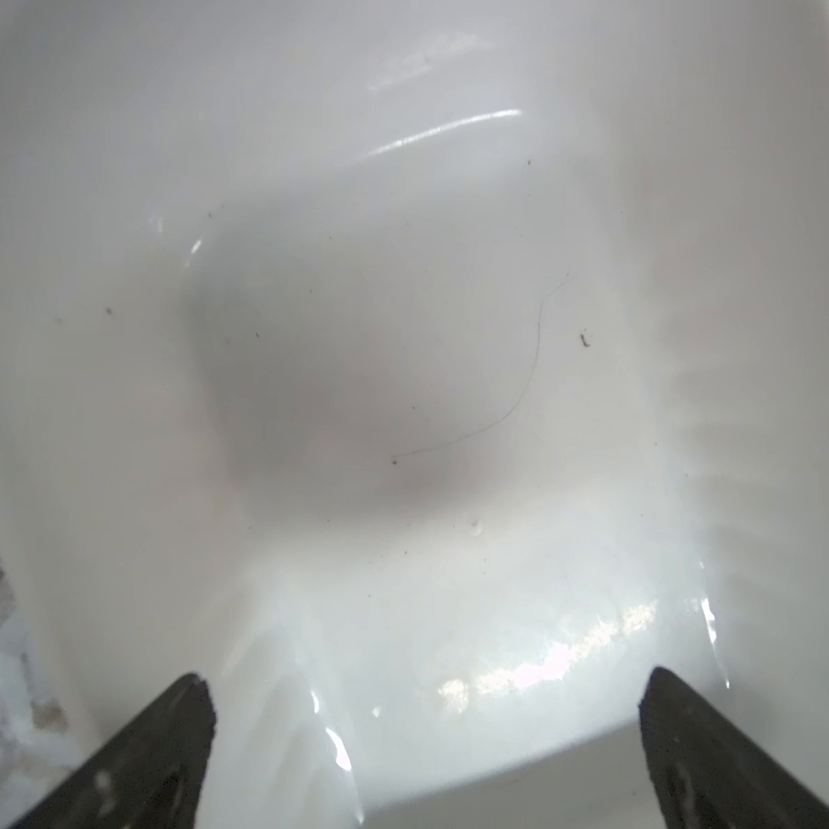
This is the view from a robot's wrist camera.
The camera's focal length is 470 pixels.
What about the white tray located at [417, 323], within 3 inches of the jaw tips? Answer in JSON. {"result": false}
